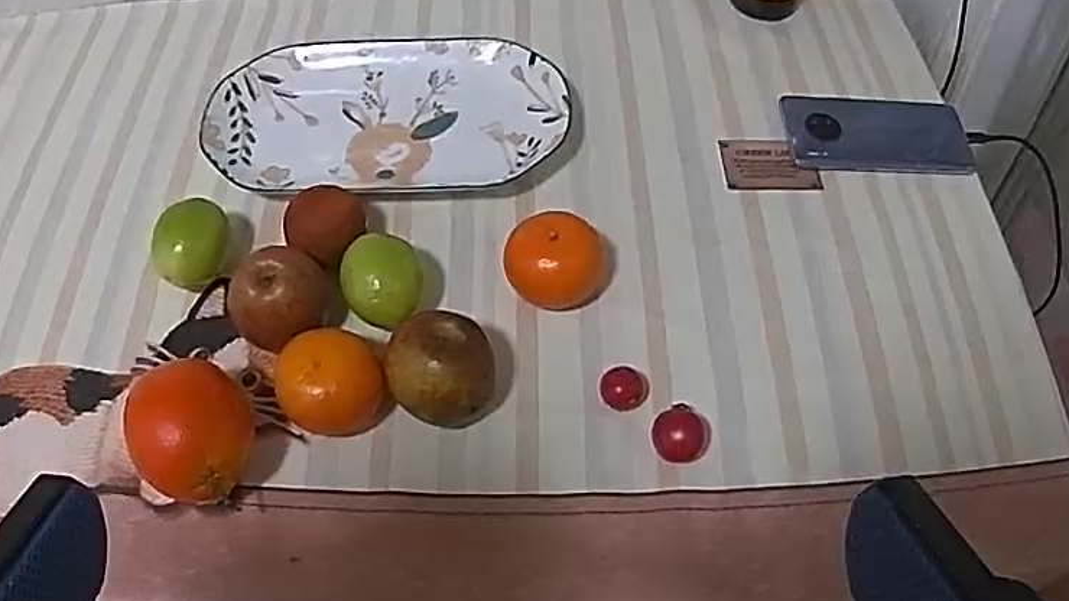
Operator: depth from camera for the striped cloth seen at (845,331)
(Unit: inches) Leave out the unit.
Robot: 21.3
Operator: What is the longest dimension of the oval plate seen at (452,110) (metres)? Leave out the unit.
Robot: 0.276
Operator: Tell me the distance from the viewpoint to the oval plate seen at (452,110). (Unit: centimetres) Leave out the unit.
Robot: 67.1
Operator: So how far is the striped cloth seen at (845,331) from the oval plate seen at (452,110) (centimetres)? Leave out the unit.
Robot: 32.7
